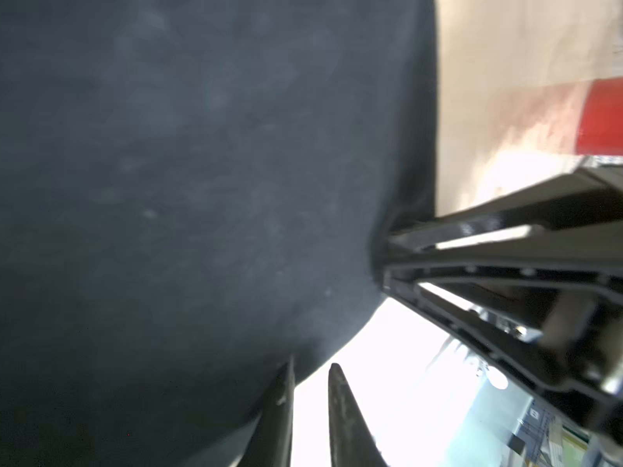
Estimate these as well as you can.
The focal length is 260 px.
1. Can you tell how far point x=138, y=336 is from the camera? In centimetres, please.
Approximately 7.0 cm.
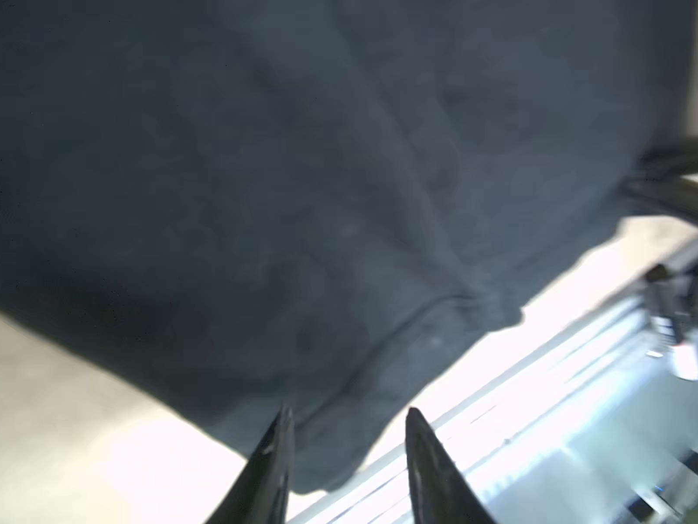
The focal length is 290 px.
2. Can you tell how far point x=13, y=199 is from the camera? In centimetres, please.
Approximately 6.8 cm.
